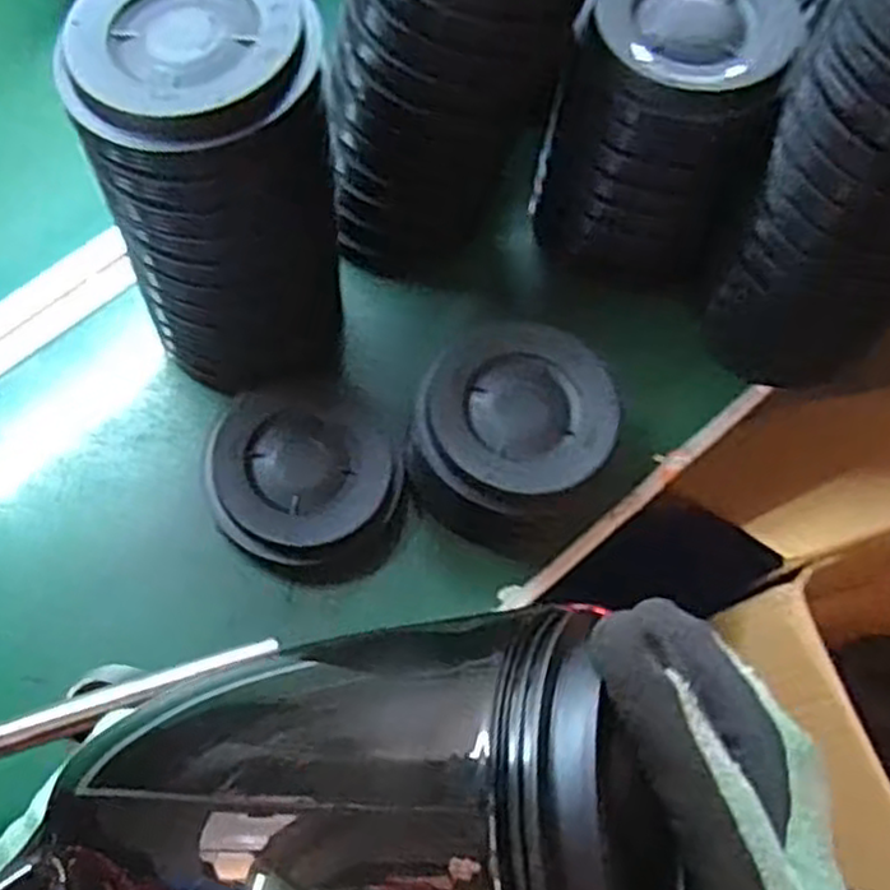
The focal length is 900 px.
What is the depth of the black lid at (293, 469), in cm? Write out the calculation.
Edge pixels: (205, 482), (405, 482)
True span ≈ 12.4 cm
Apparent span = 405 - 205 = 200 px
Depth = focal length * true span / apparent span = 900 * 12.4 / 200 = 55.8 cm
